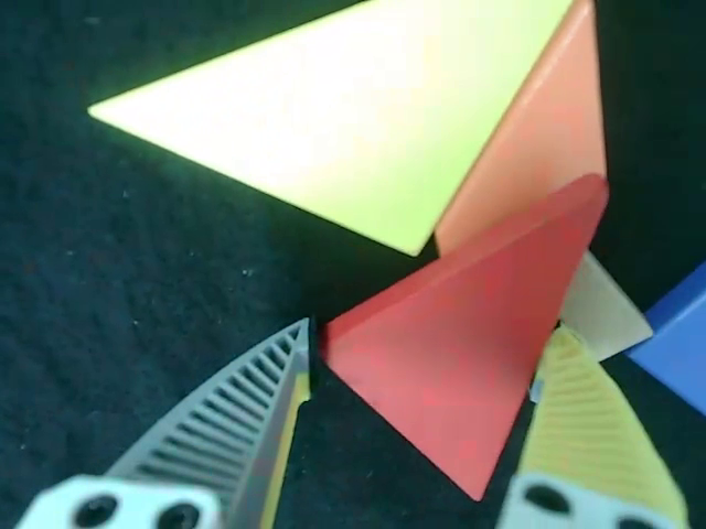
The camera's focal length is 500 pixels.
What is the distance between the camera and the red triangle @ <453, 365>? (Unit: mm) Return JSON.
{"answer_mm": 109}

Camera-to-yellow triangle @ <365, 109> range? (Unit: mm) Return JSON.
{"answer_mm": 95}

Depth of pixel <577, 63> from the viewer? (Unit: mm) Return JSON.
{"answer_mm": 92}

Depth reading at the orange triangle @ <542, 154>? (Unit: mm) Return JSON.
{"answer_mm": 99}

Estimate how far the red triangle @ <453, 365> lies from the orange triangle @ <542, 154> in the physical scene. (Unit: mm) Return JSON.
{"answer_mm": 47}

